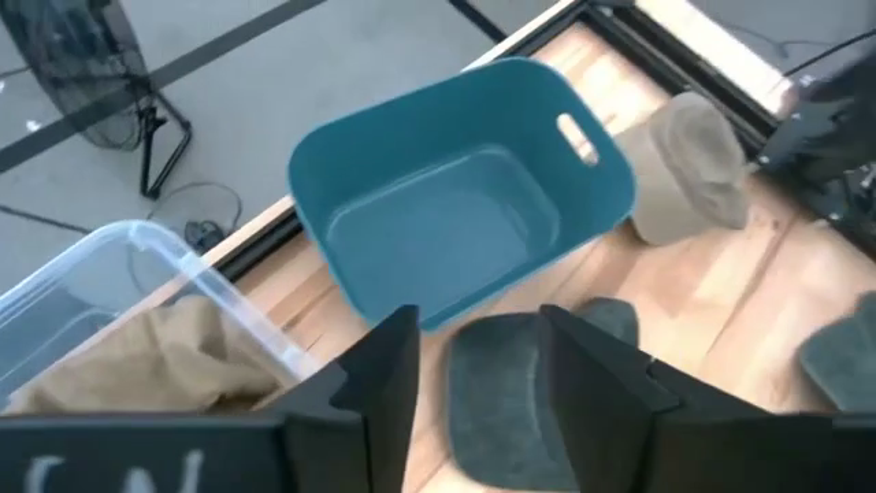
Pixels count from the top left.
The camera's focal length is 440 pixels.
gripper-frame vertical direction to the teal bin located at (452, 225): Down.
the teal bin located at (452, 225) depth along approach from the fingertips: 0.355 m.
